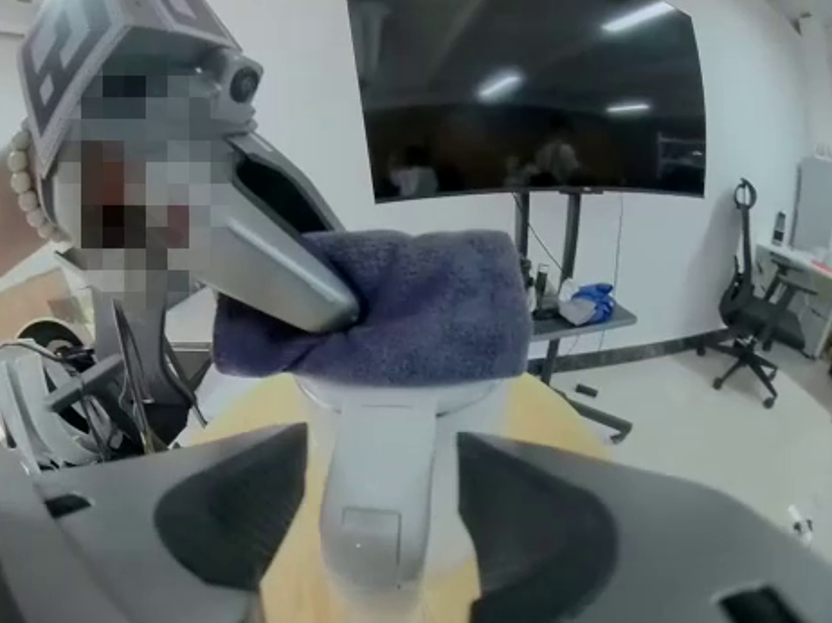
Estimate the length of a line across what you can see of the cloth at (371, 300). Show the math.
True span ≈ 6.5 cm
Endpoints: (371, 233), (371, 384)
Span in pixels = 384 - 233 = 151 px
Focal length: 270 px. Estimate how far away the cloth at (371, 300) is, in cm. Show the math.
Depth = focal length × true span / span in pixels = 270 × 6.5 / 151 = 11.6 cm
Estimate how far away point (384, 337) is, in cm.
11.4
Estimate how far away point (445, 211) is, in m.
1.066
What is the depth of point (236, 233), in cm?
7.8
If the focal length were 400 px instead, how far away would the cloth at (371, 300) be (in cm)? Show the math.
Depth = focal length × true span / span in pixels = 400 × 6.5 / 151 = 17.2 cm
